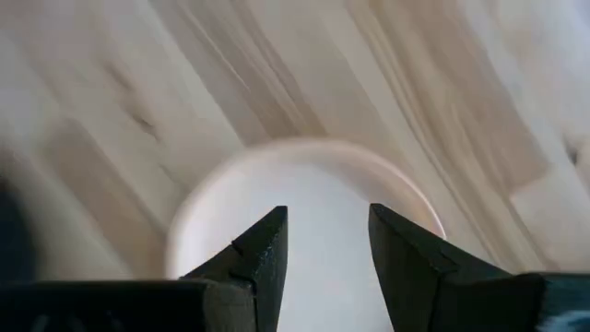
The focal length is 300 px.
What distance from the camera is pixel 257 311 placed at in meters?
0.062

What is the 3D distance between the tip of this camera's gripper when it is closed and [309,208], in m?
0.107

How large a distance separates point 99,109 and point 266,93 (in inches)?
4.85

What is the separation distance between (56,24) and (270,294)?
24.8cm

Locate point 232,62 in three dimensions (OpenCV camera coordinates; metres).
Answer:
(-0.046, -0.072, 0.204)

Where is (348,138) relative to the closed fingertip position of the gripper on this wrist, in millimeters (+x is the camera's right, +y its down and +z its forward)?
(23, -38, 98)

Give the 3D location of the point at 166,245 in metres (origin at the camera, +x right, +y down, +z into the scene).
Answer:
(-0.102, 0.060, 0.227)

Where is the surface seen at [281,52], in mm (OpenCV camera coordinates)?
(-12, -77, 201)

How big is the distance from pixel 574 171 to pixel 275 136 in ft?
0.677

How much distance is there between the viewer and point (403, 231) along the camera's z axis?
0.265ft

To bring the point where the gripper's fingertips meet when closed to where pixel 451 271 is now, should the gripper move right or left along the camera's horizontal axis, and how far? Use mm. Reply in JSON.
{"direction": "right", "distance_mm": 20}

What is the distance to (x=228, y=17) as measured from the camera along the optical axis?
20.0 centimetres

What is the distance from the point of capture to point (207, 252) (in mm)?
217

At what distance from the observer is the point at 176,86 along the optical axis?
0.208m

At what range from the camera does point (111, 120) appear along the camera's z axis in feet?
0.704

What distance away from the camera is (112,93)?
21.2 cm

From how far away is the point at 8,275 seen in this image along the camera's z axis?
0.783 feet

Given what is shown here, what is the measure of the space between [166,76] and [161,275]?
0.151 metres

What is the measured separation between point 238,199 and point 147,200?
7.0 centimetres

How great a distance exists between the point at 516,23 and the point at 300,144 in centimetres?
16.0

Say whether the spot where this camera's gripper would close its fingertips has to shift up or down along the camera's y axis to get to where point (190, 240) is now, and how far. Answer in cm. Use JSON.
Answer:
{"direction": "down", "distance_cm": 3.4}

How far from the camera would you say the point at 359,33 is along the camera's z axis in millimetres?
196
